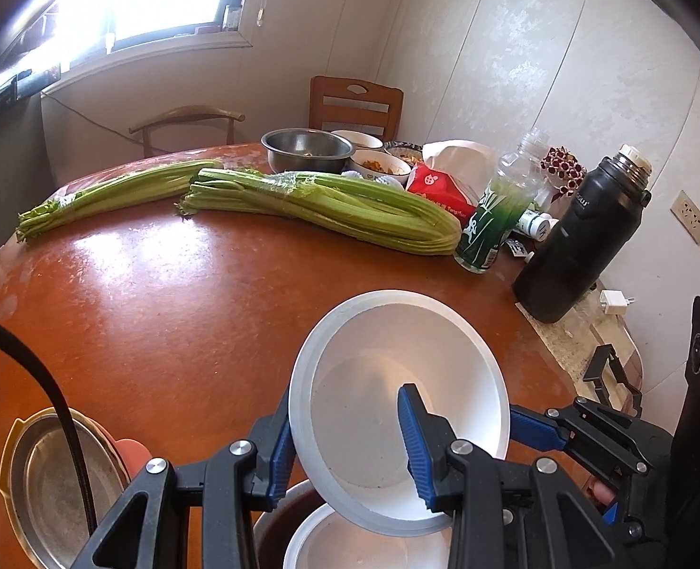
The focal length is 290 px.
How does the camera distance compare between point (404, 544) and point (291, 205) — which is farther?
point (291, 205)

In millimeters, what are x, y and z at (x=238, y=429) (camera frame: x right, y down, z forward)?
(-89, 112, 197)

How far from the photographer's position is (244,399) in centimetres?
21.7

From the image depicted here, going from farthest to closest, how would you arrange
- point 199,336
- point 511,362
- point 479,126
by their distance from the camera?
point 479,126, point 511,362, point 199,336

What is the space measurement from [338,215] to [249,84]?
1.055 m

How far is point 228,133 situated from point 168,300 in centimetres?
103.9

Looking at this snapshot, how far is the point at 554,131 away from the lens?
0.596 m

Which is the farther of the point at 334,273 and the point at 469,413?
the point at 334,273

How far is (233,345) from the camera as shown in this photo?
249mm

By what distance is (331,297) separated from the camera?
12.45 inches

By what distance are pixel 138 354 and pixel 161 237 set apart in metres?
0.177

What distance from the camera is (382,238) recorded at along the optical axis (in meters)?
0.384

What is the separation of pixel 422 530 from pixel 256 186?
0.395m

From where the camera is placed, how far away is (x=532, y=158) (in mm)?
288

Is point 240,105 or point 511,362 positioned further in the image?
point 240,105

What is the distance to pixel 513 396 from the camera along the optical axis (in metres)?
0.272

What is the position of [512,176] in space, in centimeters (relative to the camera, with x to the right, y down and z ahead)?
(20.1, -14.2, 30.8)

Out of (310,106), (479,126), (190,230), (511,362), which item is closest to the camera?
(511,362)

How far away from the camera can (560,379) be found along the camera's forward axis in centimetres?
30.4

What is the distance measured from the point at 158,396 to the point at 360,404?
18.2 centimetres

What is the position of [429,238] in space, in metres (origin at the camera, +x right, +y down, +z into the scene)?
(0.107, -0.064, 0.381)

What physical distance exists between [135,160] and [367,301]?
133.9 cm

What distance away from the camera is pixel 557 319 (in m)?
0.368
